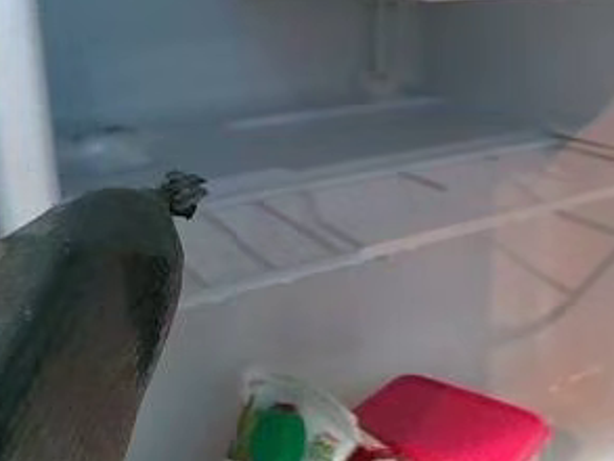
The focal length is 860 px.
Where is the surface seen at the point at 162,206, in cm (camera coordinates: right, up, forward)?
(-1.6, 0.3, 9.9)

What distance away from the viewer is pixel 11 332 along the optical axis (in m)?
0.067

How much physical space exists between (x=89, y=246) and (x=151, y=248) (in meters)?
0.013

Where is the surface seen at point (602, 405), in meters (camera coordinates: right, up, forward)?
(0.188, -0.111, 0.543)

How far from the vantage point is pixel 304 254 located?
0.371 m

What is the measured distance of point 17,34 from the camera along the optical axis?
18.6 centimetres

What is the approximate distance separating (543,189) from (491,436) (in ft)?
0.430

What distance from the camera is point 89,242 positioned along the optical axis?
79mm

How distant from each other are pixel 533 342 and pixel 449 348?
0.076m

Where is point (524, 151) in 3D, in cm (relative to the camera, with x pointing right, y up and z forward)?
(13.2, 4.8, 51.0)

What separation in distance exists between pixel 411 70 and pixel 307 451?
33.5 centimetres

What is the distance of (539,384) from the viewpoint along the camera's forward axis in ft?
1.863

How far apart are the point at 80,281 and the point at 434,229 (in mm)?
327

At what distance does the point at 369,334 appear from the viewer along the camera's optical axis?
471mm

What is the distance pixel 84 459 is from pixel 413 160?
43.4 centimetres

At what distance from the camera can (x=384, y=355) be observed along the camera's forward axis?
48.4cm

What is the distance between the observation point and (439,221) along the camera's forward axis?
0.408 metres

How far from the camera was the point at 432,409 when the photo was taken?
45.4cm
